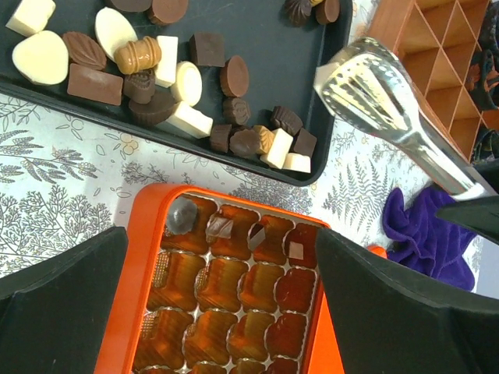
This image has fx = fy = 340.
Question: Is the right half of the image free of the fern-printed table covering @ (19, 177)?
Answer: yes

Question: After turning the image a quarter turn counterclockwise, would the fern-printed table covering @ (19, 177) sit above or below the dark chocolate @ (94, 85)?
Answer: below

Question: After spinning the image half a turn, is the dark chocolate @ (94, 85) on the right-hand side?
Answer: yes

